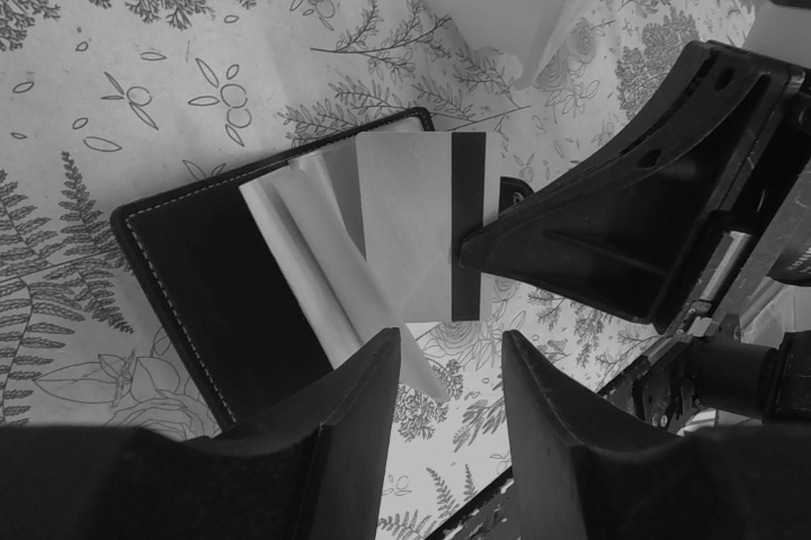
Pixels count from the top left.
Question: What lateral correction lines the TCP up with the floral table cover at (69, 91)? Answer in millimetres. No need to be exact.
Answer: left 121

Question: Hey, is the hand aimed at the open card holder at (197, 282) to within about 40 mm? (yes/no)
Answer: no

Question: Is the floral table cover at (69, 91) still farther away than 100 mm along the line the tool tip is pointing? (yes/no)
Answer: no

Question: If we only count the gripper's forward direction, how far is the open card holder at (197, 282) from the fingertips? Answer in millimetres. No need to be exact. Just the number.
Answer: 11

